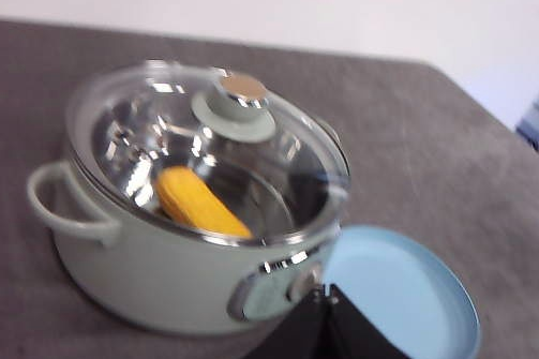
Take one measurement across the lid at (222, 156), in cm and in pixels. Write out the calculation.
Real size: about 23.8 cm
Opposite edges: (67, 108), (346, 194)
Apparent size = sqrt((346 - 67)^2 + (194 - 108)^2) = 292 px
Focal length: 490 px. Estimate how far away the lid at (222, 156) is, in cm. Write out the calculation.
Depth = focal length * real size / apparent size = 490 * 23.8 / 292 = 39.9 cm
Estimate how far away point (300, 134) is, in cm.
50.2
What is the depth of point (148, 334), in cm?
41.4
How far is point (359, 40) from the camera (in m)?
1.061
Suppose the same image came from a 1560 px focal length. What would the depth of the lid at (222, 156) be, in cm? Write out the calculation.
Depth = focal length * real size / apparent size = 1560 * 23.8 / 292 = 127.2 cm
